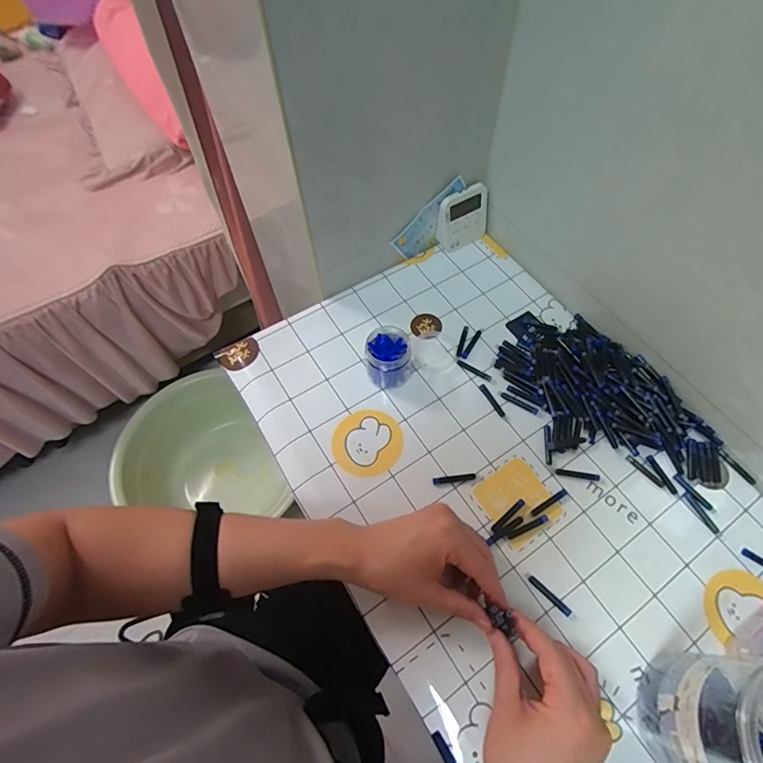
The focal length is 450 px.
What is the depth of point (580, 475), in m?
0.491
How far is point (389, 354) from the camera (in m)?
0.494
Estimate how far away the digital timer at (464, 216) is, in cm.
62.7
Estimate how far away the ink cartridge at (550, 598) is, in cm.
43.6
